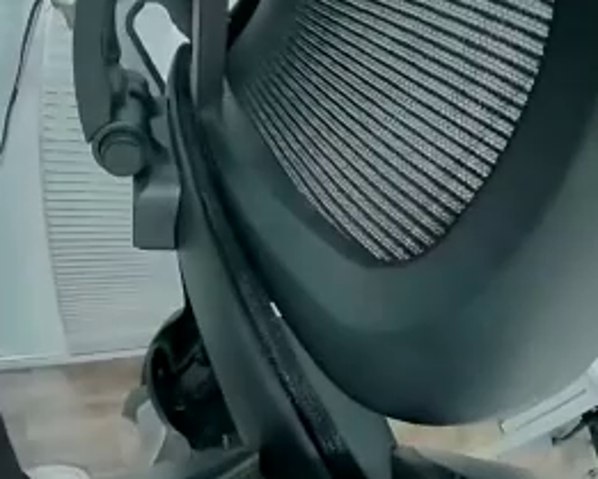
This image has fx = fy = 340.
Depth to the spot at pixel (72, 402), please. 36.6 in.
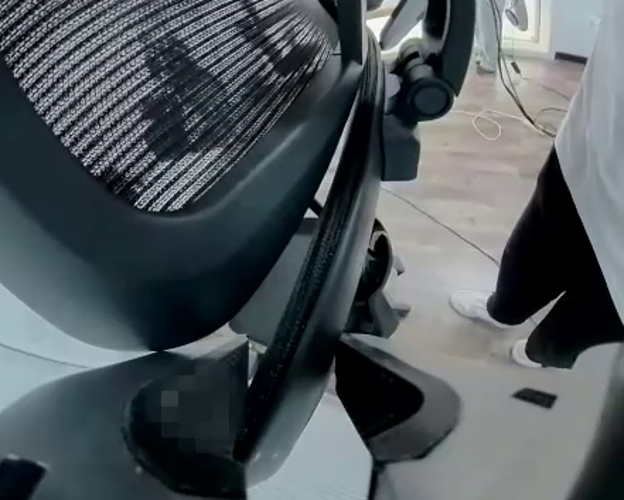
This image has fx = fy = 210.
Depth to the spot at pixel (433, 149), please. 52.9 in.
